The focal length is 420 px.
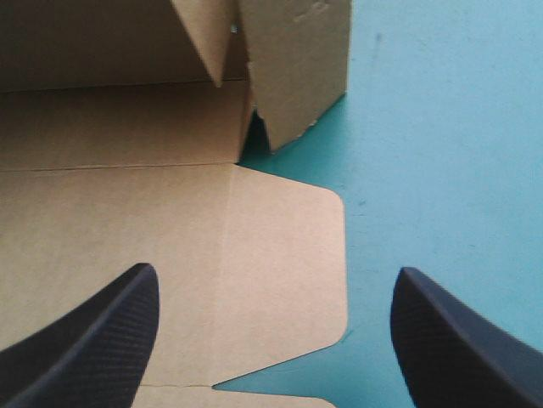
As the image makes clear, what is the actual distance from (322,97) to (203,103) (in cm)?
12.1

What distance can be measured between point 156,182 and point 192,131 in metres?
0.06

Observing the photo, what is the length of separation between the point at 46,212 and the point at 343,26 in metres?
0.29

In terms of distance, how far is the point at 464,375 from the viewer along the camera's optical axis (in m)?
0.08

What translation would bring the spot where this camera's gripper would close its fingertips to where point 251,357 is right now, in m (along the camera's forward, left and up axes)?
(0.180, 0.015, -0.092)

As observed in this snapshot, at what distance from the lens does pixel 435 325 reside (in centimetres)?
9.4

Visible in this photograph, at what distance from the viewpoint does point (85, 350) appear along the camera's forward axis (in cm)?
7.8

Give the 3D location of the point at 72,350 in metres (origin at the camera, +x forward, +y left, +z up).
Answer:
(0.075, 0.035, -0.030)

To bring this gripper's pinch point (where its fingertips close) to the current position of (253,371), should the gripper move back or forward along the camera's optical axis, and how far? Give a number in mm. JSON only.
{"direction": "forward", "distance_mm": 175}

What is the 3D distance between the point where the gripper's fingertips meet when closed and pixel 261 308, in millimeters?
203

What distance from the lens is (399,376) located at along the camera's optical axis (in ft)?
0.94

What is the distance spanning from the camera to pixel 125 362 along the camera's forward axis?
3.89 inches

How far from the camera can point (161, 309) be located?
32.5 centimetres

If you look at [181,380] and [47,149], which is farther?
[47,149]

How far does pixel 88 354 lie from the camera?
8.0 cm

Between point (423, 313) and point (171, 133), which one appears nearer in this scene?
point (423, 313)

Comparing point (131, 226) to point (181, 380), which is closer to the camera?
point (181, 380)

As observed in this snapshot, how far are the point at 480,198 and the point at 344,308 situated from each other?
0.462ft

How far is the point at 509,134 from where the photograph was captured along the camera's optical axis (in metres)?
0.36

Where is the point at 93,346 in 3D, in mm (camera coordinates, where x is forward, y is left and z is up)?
(82, 34, -31)

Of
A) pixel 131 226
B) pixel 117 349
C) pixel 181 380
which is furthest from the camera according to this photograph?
pixel 131 226

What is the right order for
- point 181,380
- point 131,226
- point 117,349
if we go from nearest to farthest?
point 117,349
point 181,380
point 131,226

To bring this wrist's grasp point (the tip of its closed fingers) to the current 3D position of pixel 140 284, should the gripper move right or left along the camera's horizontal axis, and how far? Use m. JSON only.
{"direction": "left", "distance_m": 0.034}

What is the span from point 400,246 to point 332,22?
17.3 cm

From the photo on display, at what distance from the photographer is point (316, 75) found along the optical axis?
1.058 ft

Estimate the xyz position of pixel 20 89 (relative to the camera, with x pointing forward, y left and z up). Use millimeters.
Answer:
(432, 254, 96)

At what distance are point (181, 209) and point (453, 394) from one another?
11.70 inches
